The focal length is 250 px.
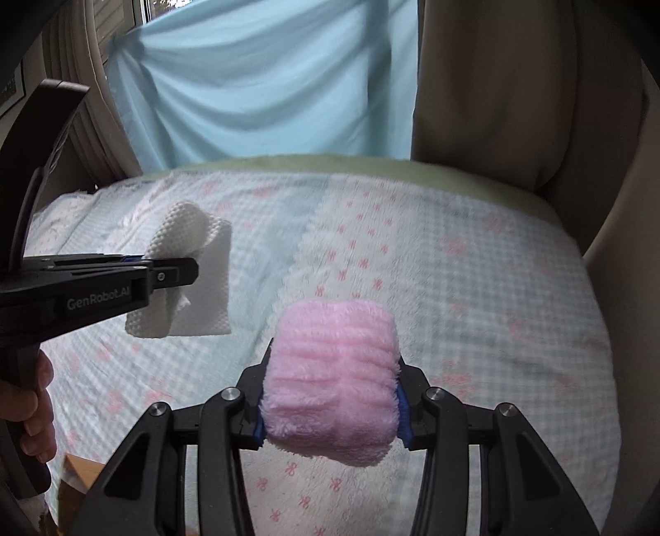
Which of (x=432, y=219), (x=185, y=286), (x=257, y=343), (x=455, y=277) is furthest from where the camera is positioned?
(x=432, y=219)

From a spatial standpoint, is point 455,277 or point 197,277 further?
point 455,277

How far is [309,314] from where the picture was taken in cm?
10.2

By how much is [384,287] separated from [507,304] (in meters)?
0.175

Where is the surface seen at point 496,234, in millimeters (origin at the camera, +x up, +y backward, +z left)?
(80, -355, -278)

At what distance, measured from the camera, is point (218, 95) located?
0.647 metres

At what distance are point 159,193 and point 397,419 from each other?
74.4 cm

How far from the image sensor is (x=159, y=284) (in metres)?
0.124

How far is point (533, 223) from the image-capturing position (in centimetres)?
36.2

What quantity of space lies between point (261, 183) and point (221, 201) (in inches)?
3.62

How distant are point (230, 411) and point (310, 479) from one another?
0.657 feet

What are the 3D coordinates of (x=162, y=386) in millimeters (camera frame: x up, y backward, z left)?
(-139, -260, 223)

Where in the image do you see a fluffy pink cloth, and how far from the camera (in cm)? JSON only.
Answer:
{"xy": [332, 371], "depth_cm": 8.4}

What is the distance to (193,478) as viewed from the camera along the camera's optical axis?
7.49 inches

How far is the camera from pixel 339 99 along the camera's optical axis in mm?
620

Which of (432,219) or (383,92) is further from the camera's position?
(383,92)

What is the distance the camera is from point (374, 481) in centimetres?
18.7

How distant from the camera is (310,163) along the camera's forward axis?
0.534 meters
